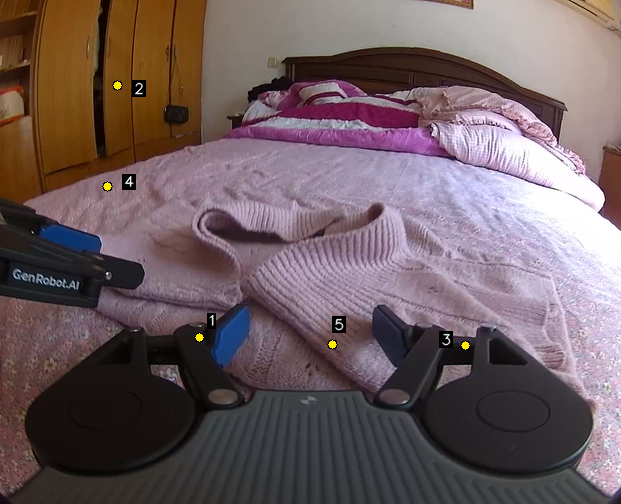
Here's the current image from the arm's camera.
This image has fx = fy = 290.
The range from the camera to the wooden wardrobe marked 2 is 151.0 centimeters.
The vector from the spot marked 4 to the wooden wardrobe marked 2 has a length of 167.7 centimeters.
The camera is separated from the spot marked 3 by 8.1 centimeters.
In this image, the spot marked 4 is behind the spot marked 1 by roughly 44.7 centimeters.
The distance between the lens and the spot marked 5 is 15.0 centimeters.
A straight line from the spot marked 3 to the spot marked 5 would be 8.3 centimeters long.
